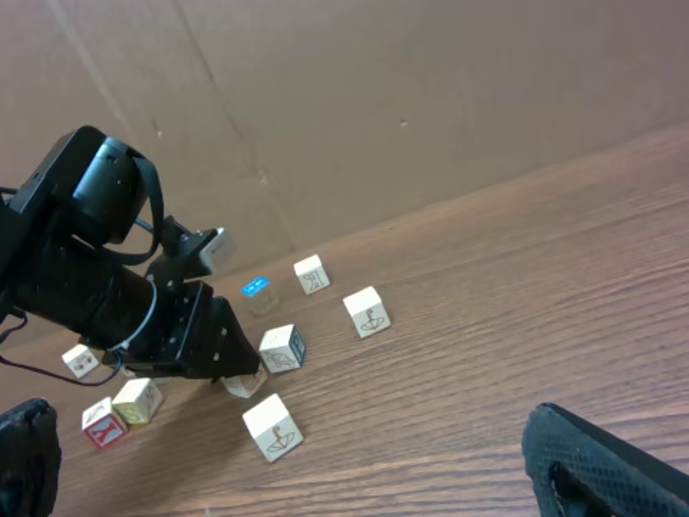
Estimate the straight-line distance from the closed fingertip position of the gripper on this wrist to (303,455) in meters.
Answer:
0.262

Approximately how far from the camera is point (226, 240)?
396 millimetres

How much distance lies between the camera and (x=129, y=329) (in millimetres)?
320

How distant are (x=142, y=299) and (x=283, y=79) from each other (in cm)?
33.2

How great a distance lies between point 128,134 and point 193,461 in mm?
425

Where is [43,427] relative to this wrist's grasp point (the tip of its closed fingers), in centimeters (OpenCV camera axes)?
(-5.0, -0.2, -0.9)

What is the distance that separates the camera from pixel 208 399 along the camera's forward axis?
1.405ft

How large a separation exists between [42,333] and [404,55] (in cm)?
72.7

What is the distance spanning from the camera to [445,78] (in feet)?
1.763

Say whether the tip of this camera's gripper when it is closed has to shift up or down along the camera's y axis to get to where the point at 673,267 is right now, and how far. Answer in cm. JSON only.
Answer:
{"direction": "up", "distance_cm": 2.8}

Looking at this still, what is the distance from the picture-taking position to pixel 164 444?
396mm

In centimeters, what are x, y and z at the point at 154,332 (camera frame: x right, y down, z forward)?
(-13.9, 5.4, 32.9)

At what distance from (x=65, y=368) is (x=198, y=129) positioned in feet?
1.230

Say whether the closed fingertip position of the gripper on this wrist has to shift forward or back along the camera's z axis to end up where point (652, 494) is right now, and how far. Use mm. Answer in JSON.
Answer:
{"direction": "back", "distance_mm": 28}

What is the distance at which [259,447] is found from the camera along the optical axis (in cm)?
35.3

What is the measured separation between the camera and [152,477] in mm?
366

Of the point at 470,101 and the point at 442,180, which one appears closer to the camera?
the point at 470,101

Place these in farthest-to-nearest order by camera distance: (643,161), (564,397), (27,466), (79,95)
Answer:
(79,95) > (643,161) > (564,397) > (27,466)

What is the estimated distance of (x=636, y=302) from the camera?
344 mm

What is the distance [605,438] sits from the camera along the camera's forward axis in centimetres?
8.0

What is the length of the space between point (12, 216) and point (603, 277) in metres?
0.417

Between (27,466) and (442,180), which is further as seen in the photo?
(442,180)

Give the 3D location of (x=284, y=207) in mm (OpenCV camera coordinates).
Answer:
(-81, -69, 623)

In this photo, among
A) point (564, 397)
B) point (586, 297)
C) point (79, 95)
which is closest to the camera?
point (564, 397)

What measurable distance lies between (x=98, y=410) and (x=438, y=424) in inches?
12.58

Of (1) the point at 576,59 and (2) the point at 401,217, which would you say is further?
(2) the point at 401,217

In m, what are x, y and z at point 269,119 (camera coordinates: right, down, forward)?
(-0.094, -0.171, 0.568)
